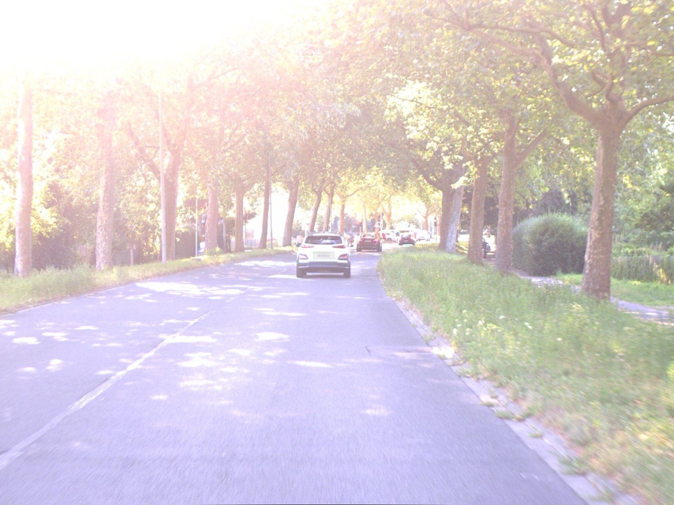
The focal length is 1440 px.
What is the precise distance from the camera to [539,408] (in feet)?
39.8

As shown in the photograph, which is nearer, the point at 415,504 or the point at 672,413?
the point at 415,504

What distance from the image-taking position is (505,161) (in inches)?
2165

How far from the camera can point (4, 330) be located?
2208cm

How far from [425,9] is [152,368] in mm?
13795

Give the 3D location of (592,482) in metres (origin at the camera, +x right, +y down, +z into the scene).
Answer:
(1.60, 1.43, 9.09)

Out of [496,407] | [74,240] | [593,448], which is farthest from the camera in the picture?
[74,240]

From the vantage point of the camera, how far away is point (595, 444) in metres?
9.92

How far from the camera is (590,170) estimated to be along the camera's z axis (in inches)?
1953

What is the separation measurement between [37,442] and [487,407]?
4.15m

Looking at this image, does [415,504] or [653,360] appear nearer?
[415,504]

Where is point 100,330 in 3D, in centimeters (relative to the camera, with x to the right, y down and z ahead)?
(-371, 121, 2259)

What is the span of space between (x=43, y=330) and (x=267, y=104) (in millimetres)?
49647

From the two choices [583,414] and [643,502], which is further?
[583,414]

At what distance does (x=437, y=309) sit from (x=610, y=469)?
16.0m

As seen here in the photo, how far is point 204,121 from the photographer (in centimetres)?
6678

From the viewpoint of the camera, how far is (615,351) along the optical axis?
53.7 feet

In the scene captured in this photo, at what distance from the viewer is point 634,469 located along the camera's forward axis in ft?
29.0

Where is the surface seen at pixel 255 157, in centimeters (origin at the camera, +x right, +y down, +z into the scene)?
(-445, -513, 7814)

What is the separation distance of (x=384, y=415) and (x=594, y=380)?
272cm

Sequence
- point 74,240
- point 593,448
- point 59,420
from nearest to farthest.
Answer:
point 593,448 < point 59,420 < point 74,240

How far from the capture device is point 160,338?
68.6ft

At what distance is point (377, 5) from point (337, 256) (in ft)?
58.8
